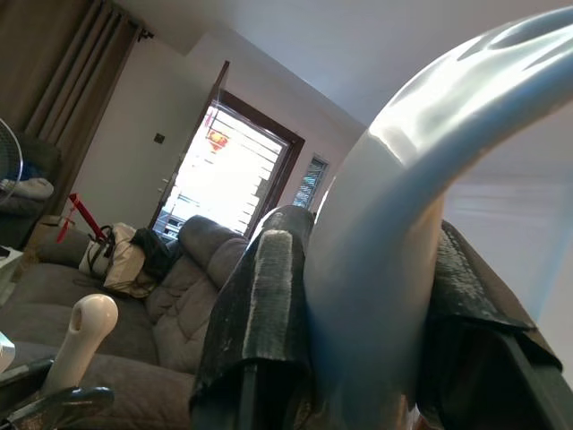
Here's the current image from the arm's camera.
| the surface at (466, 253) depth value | 6.7 cm |
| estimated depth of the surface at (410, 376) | 6.2 cm |
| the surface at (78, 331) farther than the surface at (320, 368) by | 21.2 cm |
